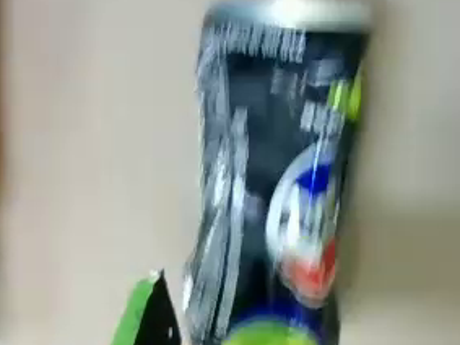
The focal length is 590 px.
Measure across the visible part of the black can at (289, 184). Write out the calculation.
Actual span ≈ 4.2 cm
Endpoints: (202, 176), (343, 190)
Apparent span = √((343 − 202)² + (190 − 176)²) = 142 px
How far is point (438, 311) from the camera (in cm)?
20.3
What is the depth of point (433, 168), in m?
0.195
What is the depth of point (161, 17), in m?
0.214
